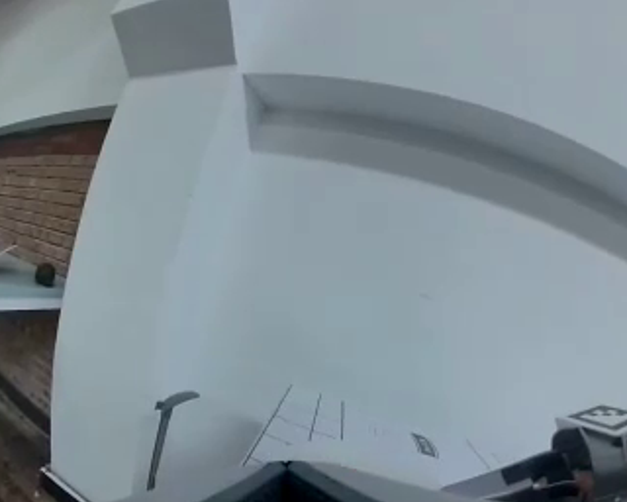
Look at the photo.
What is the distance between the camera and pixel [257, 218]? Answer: 84.7cm.
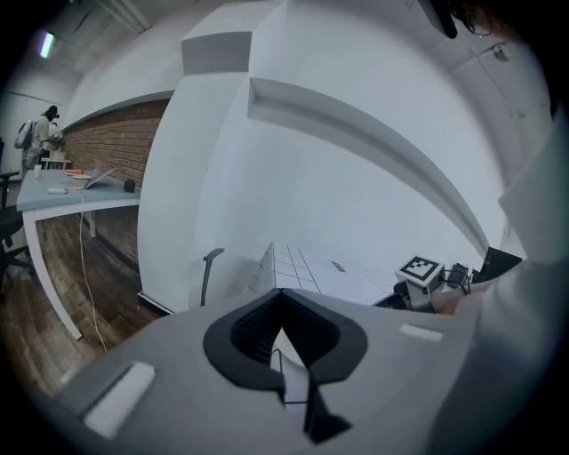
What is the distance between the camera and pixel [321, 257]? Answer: 58.8cm.
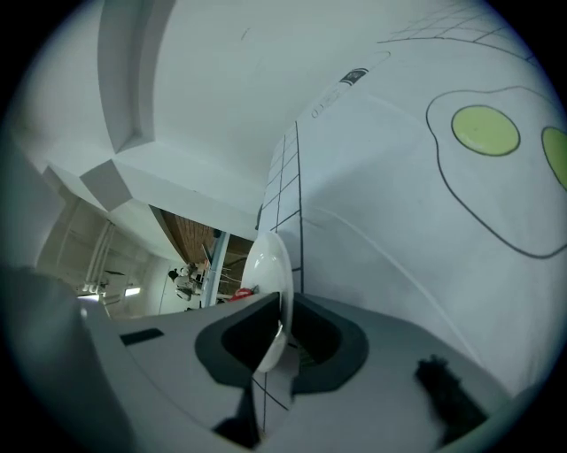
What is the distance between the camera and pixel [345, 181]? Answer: 10.7cm.
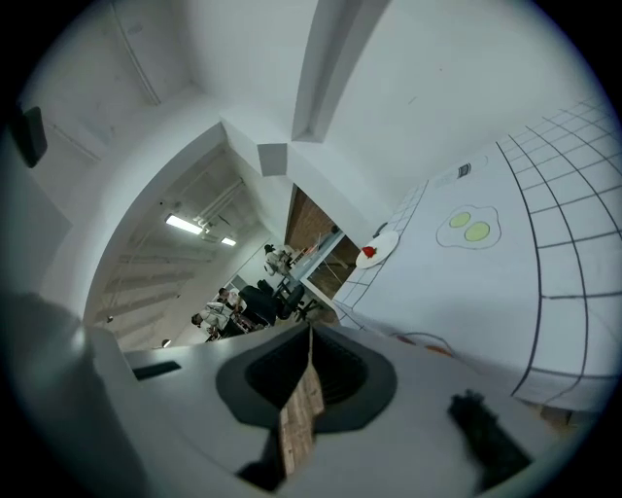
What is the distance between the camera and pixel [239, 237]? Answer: 472.0cm.
